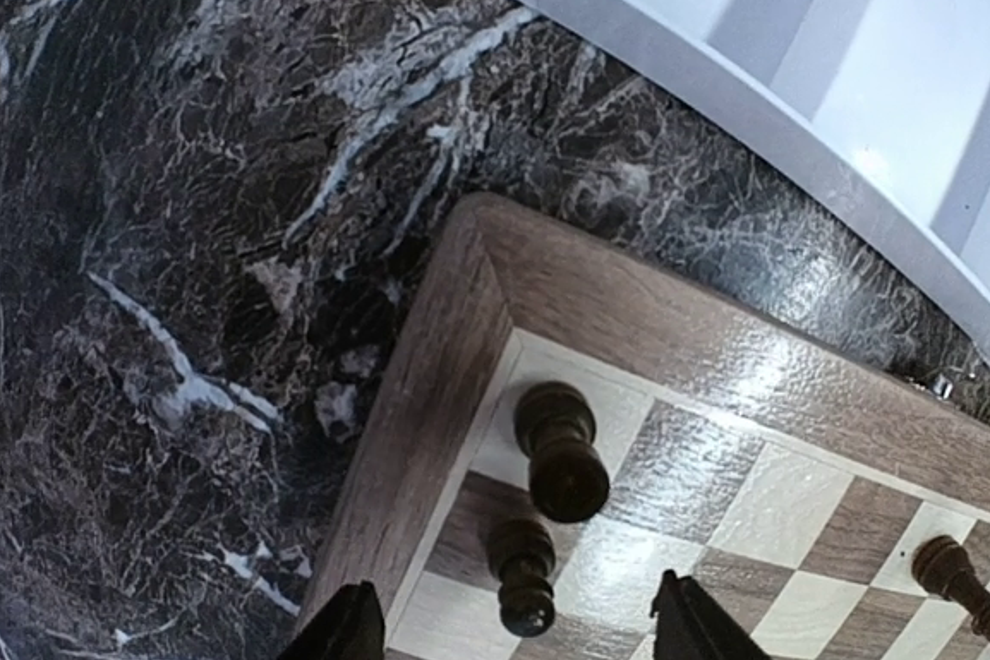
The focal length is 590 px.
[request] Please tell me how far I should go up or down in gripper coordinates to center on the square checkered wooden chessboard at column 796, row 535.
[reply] down: 0.8 in
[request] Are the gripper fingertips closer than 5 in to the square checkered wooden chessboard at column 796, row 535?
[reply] yes
